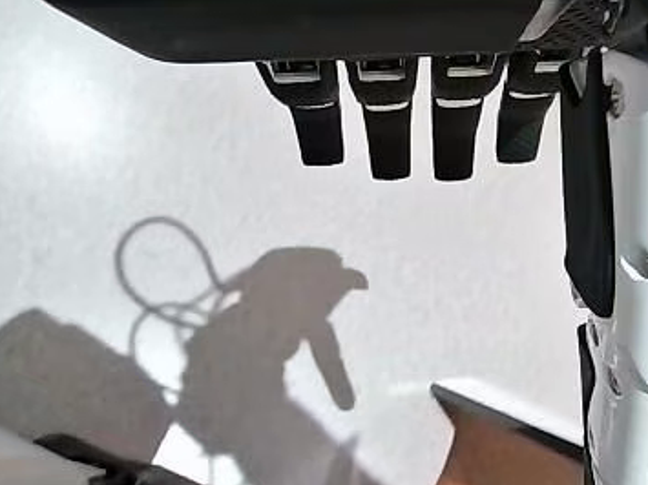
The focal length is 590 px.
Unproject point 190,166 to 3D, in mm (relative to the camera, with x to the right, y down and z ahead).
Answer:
(-132, -78, 628)

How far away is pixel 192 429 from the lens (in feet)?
1.833

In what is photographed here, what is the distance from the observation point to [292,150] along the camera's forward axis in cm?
65.4

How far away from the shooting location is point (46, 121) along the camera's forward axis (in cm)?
61.9

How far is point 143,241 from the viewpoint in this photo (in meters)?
0.599

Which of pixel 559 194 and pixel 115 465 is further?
pixel 559 194

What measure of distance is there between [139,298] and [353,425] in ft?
0.764

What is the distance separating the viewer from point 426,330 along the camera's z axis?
619 millimetres

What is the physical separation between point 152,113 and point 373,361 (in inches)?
13.38

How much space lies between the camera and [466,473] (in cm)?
57.7

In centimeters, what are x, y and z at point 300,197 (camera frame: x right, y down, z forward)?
(-2.3, -4.8, 64.0)

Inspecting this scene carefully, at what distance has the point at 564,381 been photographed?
2.052 ft

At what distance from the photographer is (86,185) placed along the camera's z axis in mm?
606

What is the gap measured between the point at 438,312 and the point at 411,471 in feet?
0.522

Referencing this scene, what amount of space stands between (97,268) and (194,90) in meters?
0.210

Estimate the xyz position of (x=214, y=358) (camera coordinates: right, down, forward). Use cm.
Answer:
(-9.8, 10.7, 57.8)

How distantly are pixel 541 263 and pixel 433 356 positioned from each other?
0.574 feet

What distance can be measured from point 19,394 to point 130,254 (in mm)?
144

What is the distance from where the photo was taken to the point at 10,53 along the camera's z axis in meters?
0.633
